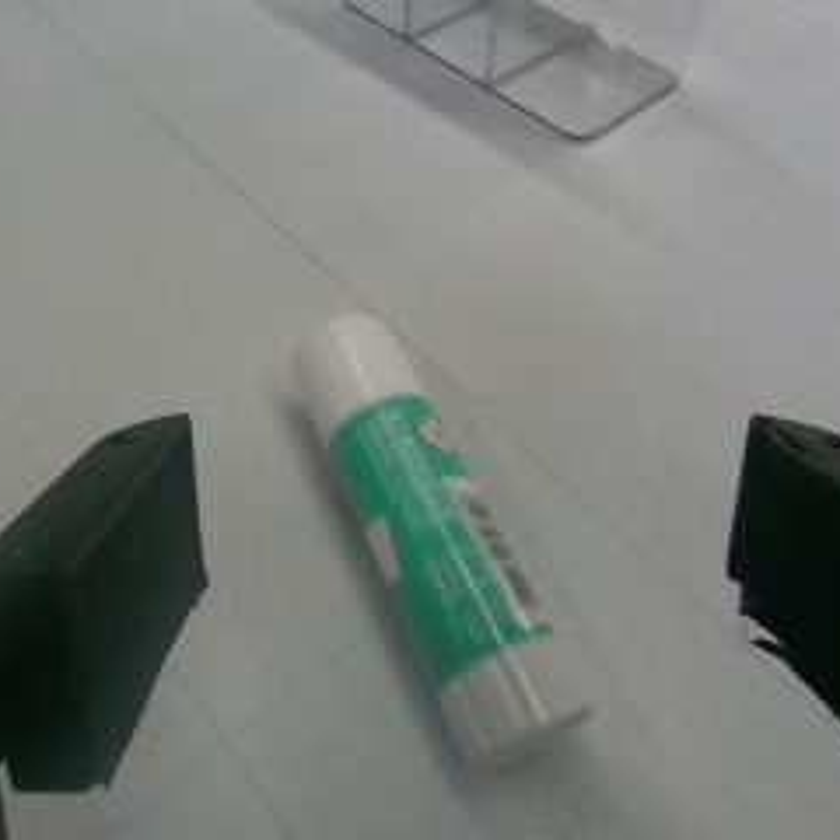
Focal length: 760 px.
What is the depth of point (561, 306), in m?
0.21
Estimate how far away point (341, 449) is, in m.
0.16
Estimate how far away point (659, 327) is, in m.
0.21
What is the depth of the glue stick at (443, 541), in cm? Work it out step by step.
Physical span: about 9.6 cm
Opposite edges: (345, 315), (531, 742)
Span in pixels = sqrt((531 - 345)^2 + (742 - 315)^2) = 466 px
Depth = focal length * physical span / span in pixels = 760 * 9.6 / 466 = 15.7 cm
